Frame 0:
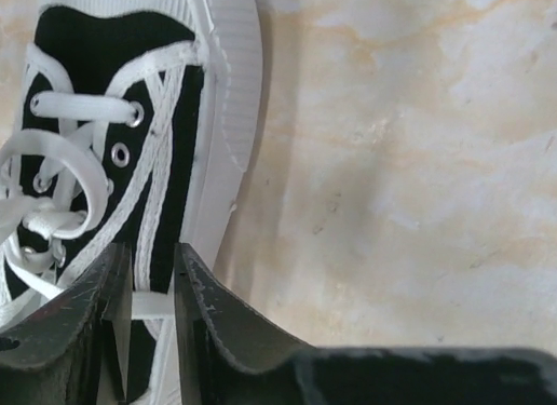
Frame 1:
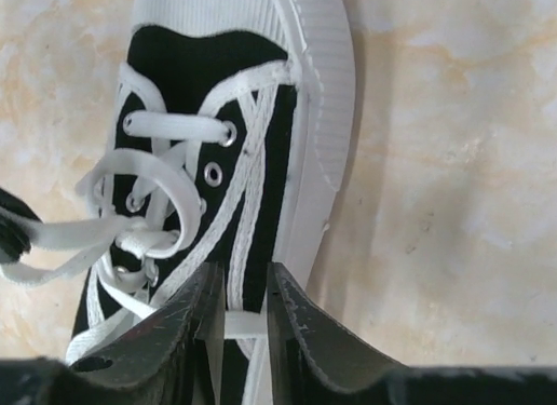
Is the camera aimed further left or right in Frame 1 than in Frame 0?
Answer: left
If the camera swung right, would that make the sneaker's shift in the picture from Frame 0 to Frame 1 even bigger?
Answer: no
